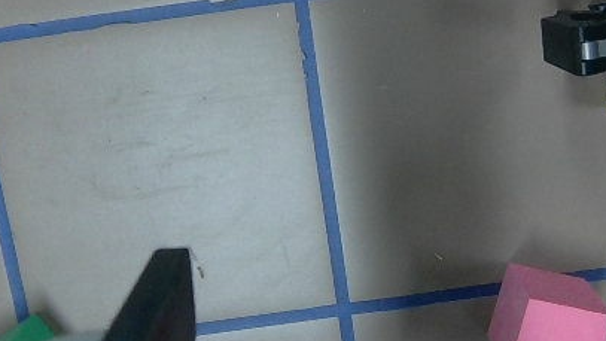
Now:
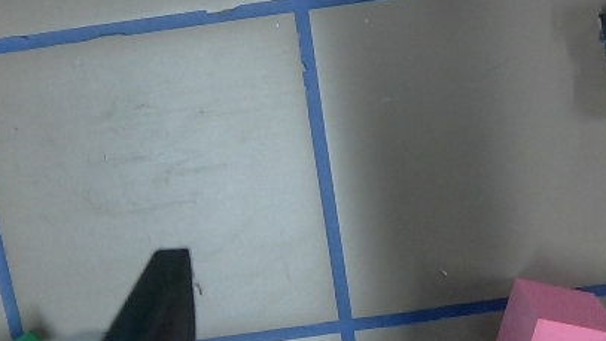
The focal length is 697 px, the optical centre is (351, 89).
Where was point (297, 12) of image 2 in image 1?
[296, 2]
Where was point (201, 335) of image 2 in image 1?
[202, 320]
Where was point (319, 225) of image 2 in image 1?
[317, 210]
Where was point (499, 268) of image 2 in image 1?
[493, 253]
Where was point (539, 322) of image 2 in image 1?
[531, 305]
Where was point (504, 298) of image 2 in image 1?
[497, 283]
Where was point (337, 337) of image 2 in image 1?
[334, 321]
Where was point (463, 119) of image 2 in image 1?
[458, 107]
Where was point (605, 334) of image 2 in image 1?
[595, 313]
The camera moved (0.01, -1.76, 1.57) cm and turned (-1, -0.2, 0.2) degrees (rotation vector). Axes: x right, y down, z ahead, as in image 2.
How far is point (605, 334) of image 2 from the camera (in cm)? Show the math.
Same point in image 1: (595, 313)
Lens distortion: small
Corrected for the turn = (595, 313) rotated by (1, 0.2, -0.2) degrees = (597, 299)
Parallax in y = 299 − 334 = -35 px
Pixels from centre = 299 − 89 = 210 px
Depth = (focal length × move down − pixels from centre × move ahead) / parallax = (697 × (-1.76) − 210 × 1.57) / (-35) = (-1226.72 − 329.7) / (-35) = -1556.42 / (-35) = 44.5 cm
